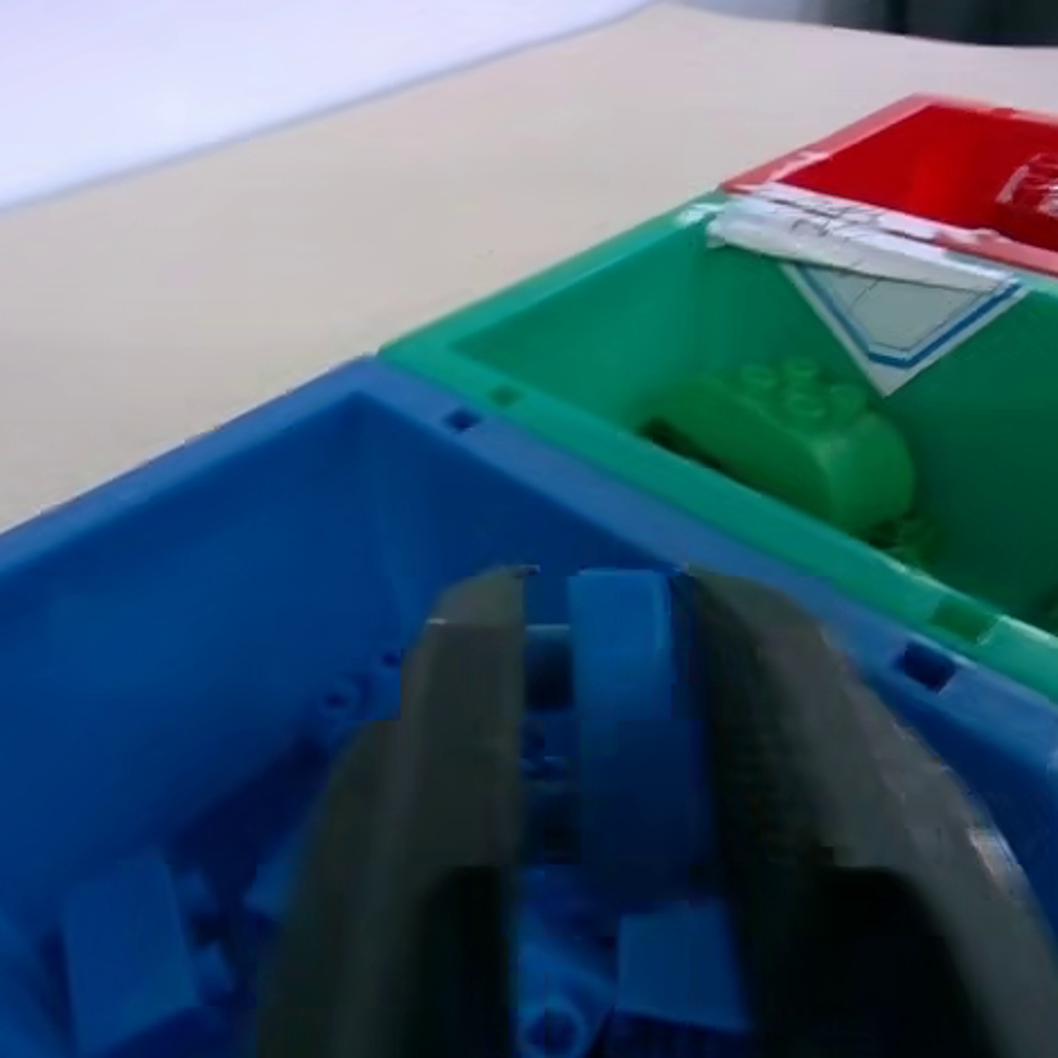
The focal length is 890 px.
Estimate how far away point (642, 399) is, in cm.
25.6
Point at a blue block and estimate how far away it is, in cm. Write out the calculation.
Location: (624, 719)
Edges: (632, 571), (649, 899)
Apparent size = √((649 − 632)² + (899 − 571)²) = 328 px
Actual size ≈ 3.1 cm
Distance from the camera = focal length × actual size / apparent size = 890 × 3.1 / 328 = 8.4 cm
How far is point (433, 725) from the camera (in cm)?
6.6
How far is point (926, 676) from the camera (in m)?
0.122
